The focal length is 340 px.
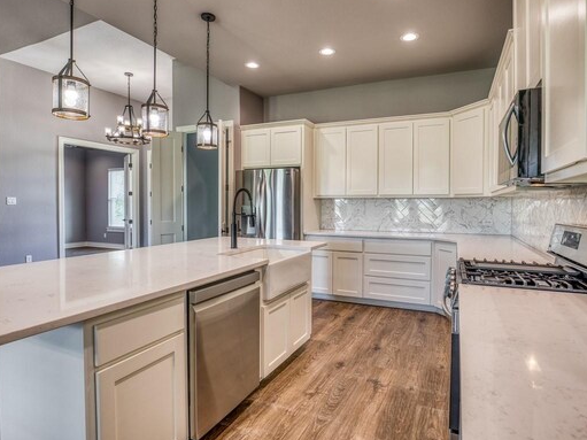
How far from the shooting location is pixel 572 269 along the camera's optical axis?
1591 mm

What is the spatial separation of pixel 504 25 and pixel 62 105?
350 cm

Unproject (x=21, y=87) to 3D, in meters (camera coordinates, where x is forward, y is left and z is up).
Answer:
(5.42, 4.11, 2.01)

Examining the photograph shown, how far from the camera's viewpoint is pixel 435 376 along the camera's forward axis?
239 centimetres

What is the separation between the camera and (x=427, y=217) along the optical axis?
4257 millimetres

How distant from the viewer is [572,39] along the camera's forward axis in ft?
3.07

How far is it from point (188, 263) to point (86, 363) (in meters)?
0.84

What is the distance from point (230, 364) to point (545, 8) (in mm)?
2225

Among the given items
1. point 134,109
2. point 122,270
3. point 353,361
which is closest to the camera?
point 122,270

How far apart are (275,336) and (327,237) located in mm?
2047

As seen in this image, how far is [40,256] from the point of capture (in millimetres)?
5706

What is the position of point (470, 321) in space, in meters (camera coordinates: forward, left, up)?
(1.03, -0.55, -0.31)

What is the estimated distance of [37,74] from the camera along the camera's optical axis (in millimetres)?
5607

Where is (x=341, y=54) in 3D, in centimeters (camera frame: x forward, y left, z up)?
(364, -54, 181)

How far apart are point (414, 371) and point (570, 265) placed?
1329 millimetres

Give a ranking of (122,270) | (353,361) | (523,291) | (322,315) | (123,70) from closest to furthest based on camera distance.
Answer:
(523,291), (122,270), (353,361), (322,315), (123,70)

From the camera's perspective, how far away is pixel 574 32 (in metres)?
0.91

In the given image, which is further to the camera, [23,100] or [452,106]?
[23,100]

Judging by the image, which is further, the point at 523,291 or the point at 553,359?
the point at 523,291

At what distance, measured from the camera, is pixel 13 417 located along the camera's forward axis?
1434mm

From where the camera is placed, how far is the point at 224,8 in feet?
9.38

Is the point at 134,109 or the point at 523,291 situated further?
the point at 134,109

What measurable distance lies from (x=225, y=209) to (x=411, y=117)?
259cm
